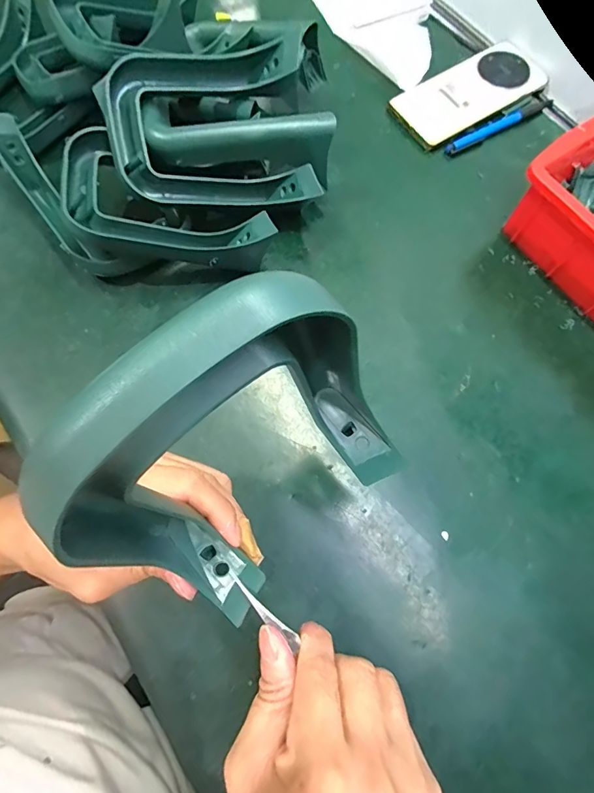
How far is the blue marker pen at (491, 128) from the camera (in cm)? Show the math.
Edges: (445, 153), (549, 100)
Physical span across the line of sight ≈ 12.3 cm
Span in pixels = sqrt((549 - 445)^2 + (153 - 100)^2) = 117 px
Focal length ≈ 420 px
Distance = focal length * physical span / span in pixels = 420 * 12.3 / 117 = 44.2 cm
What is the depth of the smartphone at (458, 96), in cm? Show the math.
Edges: (404, 127), (530, 58)
Physical span across the line of sight ≈ 15.2 cm
Span in pixels = sqrt((530 - 404)^2 + (127 - 58)^2) = 144 px
Distance = focal length * physical span / span in pixels = 420 * 15.2 / 144 = 44.3 cm
